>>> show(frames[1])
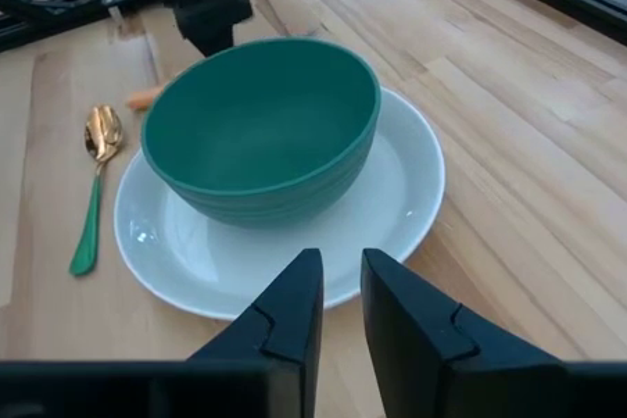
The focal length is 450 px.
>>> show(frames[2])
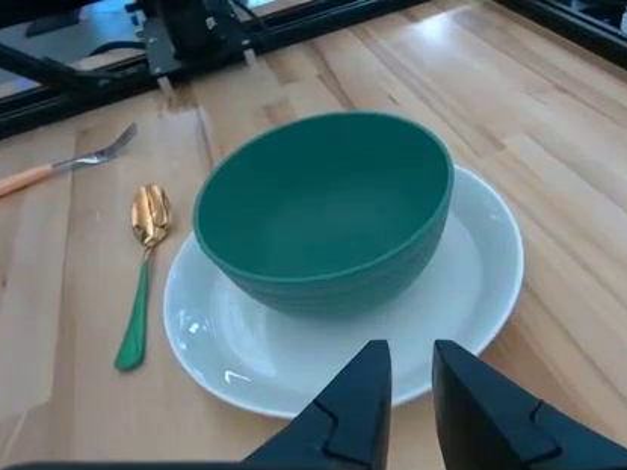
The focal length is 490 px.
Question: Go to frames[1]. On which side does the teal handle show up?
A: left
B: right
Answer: A

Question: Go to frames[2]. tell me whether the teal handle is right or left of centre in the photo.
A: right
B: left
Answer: B

